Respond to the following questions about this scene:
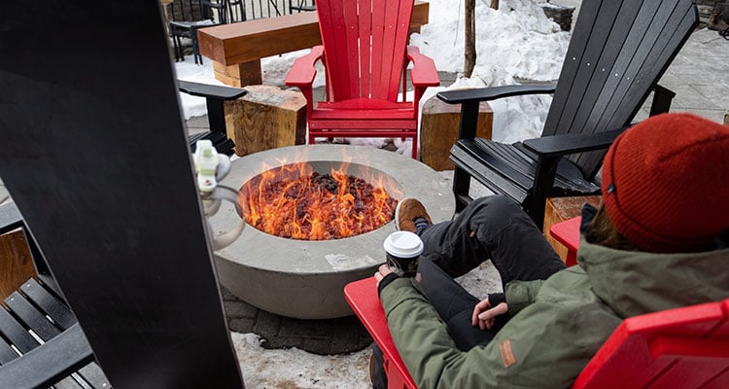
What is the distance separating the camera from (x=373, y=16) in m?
4.01

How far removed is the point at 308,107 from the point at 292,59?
2913mm

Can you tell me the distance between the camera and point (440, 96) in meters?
3.09

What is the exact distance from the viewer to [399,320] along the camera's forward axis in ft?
4.78

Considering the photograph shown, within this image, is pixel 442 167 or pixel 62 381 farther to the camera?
pixel 442 167

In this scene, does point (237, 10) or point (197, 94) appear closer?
point (197, 94)

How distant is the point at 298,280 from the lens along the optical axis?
215cm

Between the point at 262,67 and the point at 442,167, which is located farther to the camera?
the point at 262,67

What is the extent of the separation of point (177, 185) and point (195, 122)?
154 inches

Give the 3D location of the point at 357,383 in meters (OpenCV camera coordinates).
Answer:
(-0.03, 0.78, 2.20)

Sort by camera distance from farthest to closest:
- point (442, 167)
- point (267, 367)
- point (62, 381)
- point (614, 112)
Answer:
point (442, 167) → point (614, 112) → point (267, 367) → point (62, 381)

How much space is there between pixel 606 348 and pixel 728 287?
0.81 feet

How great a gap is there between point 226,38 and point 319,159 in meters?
2.25

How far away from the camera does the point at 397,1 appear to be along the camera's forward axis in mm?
3982

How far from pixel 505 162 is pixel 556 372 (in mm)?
1927

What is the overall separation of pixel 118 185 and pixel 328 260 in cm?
122

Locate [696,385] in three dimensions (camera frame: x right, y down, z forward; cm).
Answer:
(67, 39, 108)

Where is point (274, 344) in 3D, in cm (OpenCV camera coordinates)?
(-40, 67, 238)

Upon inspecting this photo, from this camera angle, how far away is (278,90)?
13.3 feet

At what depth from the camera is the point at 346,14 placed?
4016 millimetres

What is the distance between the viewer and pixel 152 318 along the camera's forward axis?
1.30 meters

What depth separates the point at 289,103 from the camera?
3791mm

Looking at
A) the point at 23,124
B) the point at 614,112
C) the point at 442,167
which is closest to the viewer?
the point at 23,124
